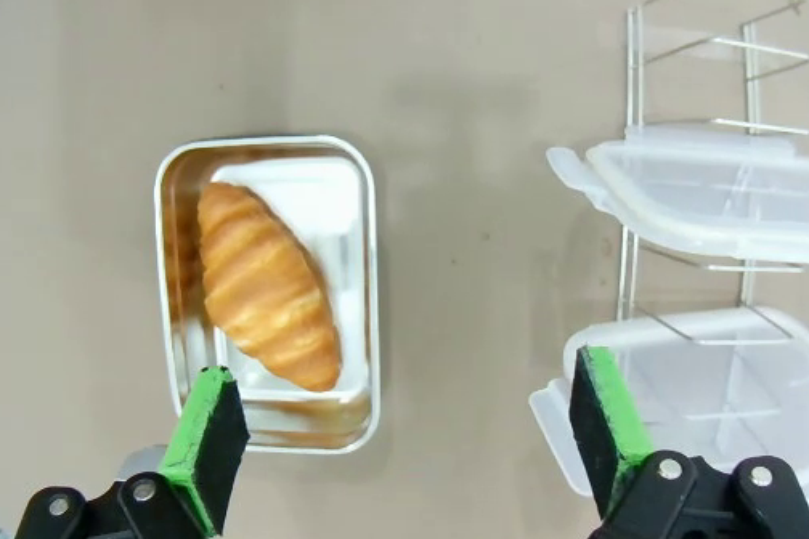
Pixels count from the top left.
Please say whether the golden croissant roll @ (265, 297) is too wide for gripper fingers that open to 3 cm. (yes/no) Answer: Yes
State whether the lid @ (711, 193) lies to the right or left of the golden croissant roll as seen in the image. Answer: Right
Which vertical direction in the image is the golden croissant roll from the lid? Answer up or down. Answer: Down
